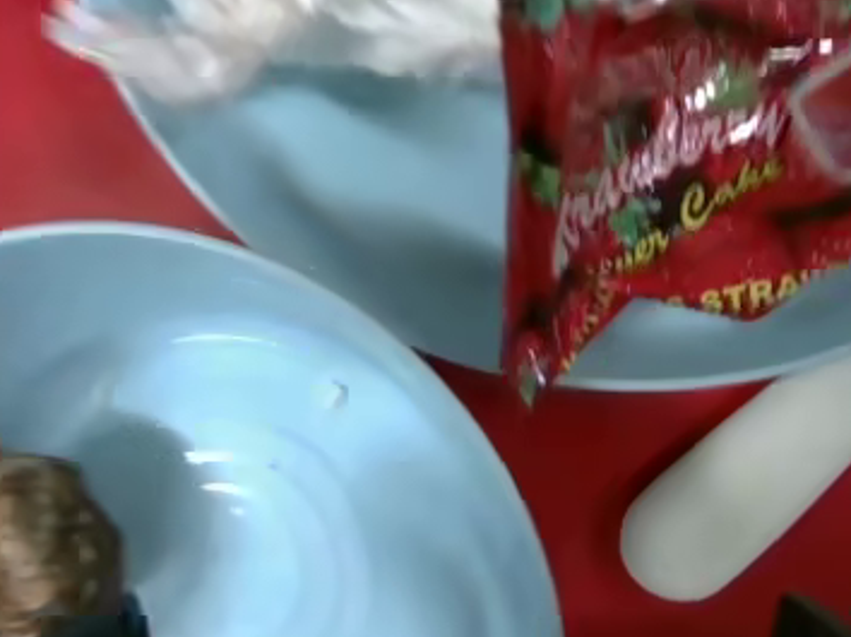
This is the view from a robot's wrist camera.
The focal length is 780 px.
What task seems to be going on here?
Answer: Possibly sorting snacks into dishes
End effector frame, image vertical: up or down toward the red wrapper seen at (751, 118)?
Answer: up
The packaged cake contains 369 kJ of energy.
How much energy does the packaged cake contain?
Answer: The packaged cake contains 369 kJ of energy.
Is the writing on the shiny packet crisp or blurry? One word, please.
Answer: Blurry
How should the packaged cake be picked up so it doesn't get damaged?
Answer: Grip the packet gently so the cake inside isn't crushed.
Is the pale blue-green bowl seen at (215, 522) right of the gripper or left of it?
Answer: left
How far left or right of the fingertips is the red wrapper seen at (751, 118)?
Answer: 4.4 cm right
